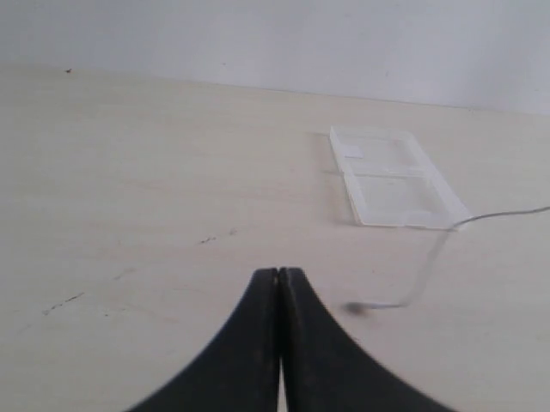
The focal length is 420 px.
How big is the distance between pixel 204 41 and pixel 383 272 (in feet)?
1.412

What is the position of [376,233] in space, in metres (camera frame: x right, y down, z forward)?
(0.101, 0.046, 0.411)

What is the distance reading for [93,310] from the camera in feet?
1.004

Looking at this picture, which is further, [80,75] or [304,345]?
[80,75]

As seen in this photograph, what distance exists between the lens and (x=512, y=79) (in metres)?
0.677

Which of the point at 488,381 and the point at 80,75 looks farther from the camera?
the point at 80,75

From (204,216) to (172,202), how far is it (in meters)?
0.037

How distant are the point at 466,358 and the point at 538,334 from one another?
7.4 cm

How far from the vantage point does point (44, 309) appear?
302 millimetres

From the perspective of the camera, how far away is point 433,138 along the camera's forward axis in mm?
595

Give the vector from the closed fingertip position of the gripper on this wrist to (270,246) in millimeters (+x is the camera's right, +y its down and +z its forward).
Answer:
(-4, 22, 260)

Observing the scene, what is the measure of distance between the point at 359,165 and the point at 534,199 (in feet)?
0.666

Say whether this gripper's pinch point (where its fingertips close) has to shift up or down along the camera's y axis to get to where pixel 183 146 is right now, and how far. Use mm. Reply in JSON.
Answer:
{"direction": "up", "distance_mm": 80}

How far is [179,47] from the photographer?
0.626 meters

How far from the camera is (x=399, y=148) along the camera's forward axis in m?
0.556

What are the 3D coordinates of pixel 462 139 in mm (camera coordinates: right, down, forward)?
(268, -67, 603)

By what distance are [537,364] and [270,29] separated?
50.9 cm

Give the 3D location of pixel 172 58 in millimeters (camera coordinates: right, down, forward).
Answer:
(-151, -192, 636)

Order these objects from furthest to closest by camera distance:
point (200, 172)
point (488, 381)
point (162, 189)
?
point (200, 172) → point (162, 189) → point (488, 381)

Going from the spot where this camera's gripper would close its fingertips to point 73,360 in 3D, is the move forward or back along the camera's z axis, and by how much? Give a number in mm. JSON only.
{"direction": "forward", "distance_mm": 155}

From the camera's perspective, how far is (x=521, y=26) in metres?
0.626

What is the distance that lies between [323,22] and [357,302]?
42.9cm

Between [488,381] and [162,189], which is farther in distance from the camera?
[162,189]

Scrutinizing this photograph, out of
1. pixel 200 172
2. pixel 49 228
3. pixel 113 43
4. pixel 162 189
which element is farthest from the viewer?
pixel 113 43

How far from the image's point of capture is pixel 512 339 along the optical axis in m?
0.329

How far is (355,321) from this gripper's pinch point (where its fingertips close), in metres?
0.225

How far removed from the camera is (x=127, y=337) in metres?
0.292
